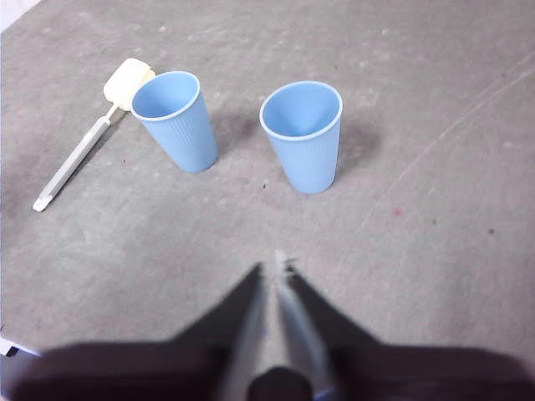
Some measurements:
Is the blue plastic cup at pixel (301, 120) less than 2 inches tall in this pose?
no

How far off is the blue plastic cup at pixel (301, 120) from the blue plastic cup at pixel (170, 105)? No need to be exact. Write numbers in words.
seven inches

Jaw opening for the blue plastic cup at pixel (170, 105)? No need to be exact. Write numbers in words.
three inches

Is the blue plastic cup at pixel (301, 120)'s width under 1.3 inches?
no

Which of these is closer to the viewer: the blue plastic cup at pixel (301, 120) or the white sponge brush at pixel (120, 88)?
the blue plastic cup

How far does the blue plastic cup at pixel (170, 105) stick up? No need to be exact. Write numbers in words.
four inches

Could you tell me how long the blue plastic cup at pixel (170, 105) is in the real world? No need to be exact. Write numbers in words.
five inches

